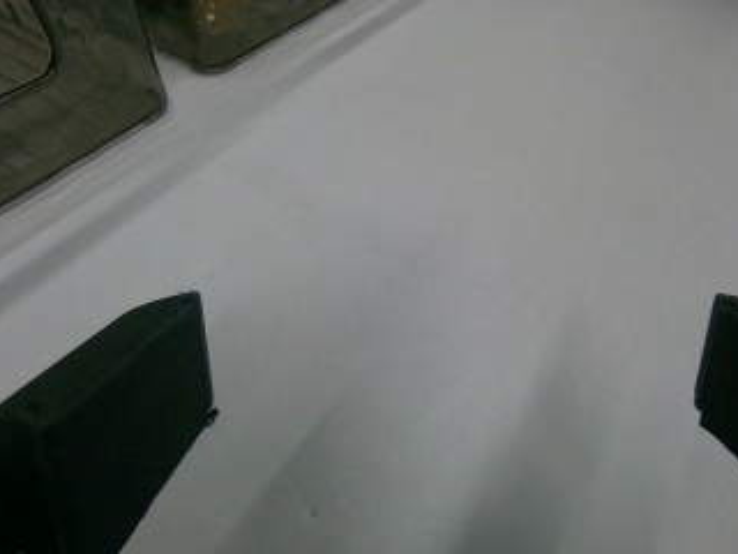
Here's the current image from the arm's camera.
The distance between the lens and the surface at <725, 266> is 16 cm.
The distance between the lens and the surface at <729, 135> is 21 cm.
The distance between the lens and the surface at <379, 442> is 12 cm.
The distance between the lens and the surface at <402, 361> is 14 cm.
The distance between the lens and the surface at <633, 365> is 14 cm.
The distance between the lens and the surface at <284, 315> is 14 cm.
